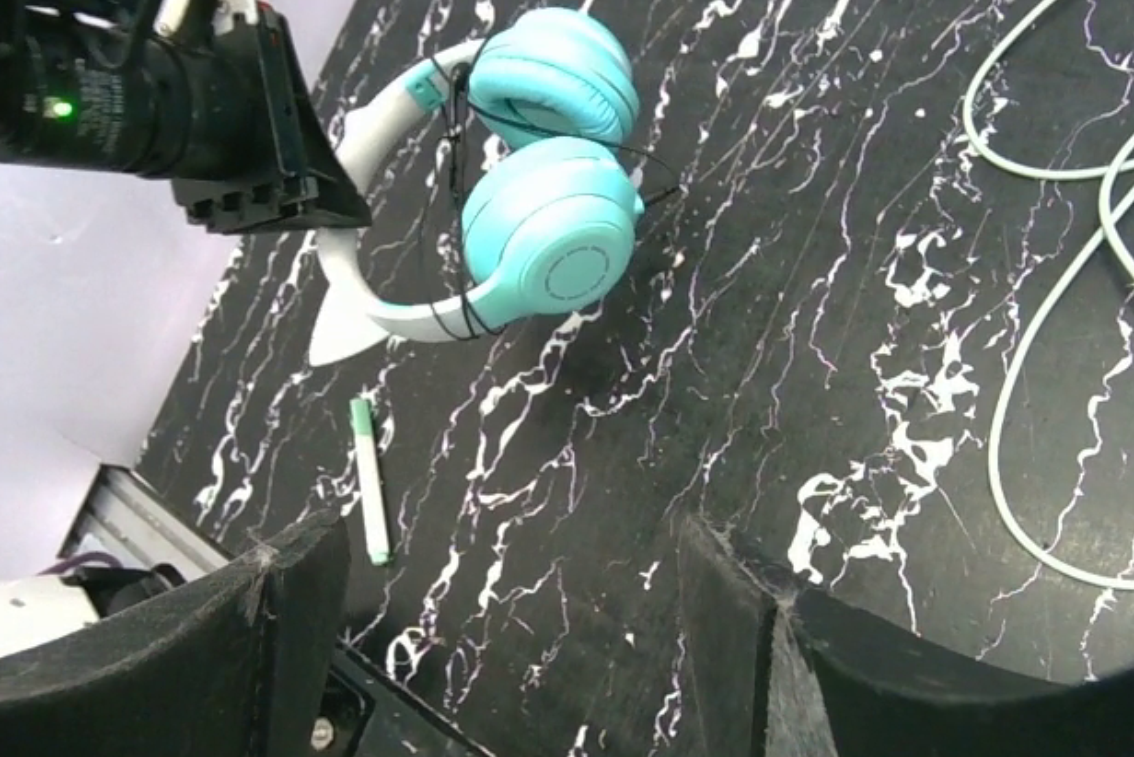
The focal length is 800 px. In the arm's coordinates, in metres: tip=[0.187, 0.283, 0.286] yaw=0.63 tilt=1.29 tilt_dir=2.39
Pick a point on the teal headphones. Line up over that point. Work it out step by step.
Teal headphones: pixel (540, 78)
Where the gripper would land: (851, 646)
Offset right in the image ≈ -0.078 m
Offset up in the image ≈ 0.263 m
Image right, in the arm's axes = (cos(yaw), sin(yaw)) = (cos(0.63), sin(0.63)) = (0.808, 0.589)
Image up, in the arm's axes = (-sin(yaw), cos(yaw)) = (-0.589, 0.808)
Move = offset right · image right + offset up · image up = -0.078 · (0.808, 0.589) + 0.263 · (-0.589, 0.808) = (-0.218, 0.167) m
Goal = tip + move = (0.187, 0.283) + (-0.218, 0.167) = (-0.031, 0.450) m
Length of the move = √((-0.218)² + 0.167²) = 0.275 m
Lined up before the move (within 0.02 m)? 0.275 ≥ 0.02, so no
